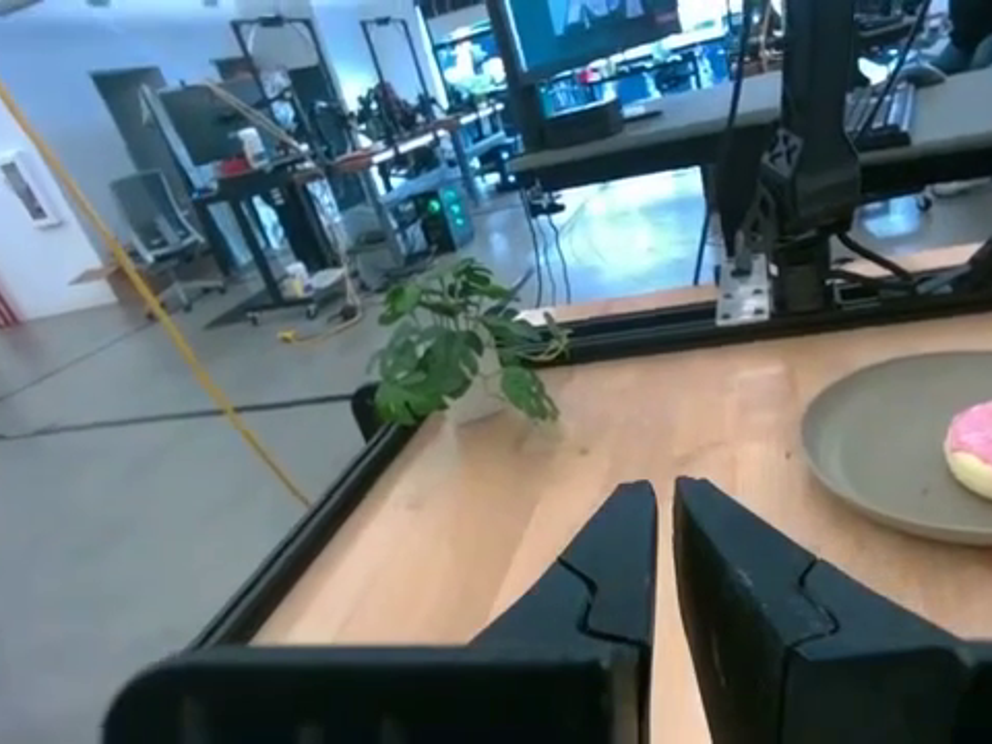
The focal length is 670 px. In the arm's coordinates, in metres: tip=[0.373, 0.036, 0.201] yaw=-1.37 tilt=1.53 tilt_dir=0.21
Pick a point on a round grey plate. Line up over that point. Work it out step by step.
Round grey plate: at (858, 443)
Spot straight below the gripper: below the image
Gap right in the image ≈ 0.129 m
Gap up in the image ≈ 0.300 m
Image right, in the arm's axes = (cos(yaw), sin(yaw)) = (cos(-1.37), sin(-1.37)) = (0.199, -0.980)
Image up, in the arm's axes = (-sin(yaw), cos(yaw)) = (0.980, 0.199)
Move = gap right * image right + gap up * image up = 0.129 * (0.199, -0.980) + 0.300 * (0.980, 0.199) = (0.320, -0.067) m
Goal = tip + move = (0.373, 0.036) + (0.320, -0.067) = (0.693, -0.031) m
Distance to move = sqrt(0.320^2 + (-0.067)^2) = 0.327 m
Lined up before moving (within 0.02 m)? 0.327 >= 0.02, so no
